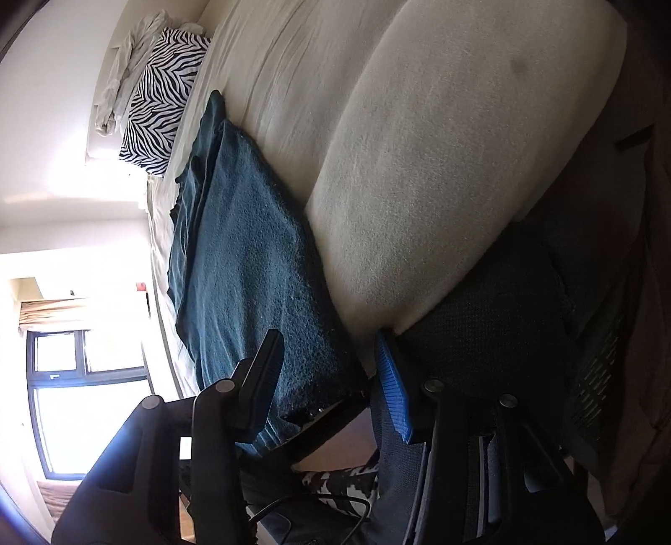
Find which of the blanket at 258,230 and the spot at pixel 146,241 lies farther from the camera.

The spot at pixel 146,241.

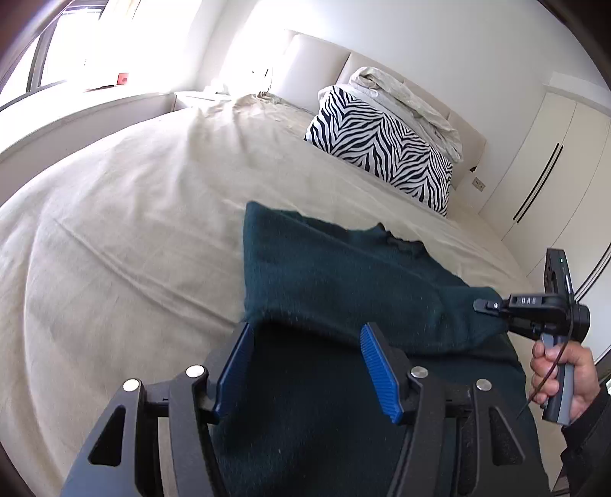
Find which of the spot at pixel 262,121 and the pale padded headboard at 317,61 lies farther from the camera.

The pale padded headboard at 317,61.

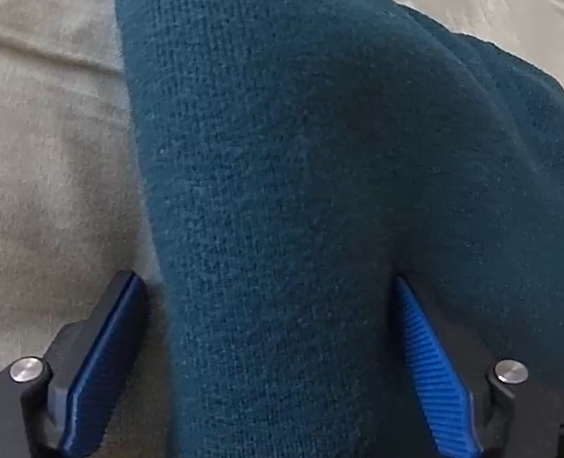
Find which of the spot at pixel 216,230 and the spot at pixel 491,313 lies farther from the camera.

The spot at pixel 491,313.

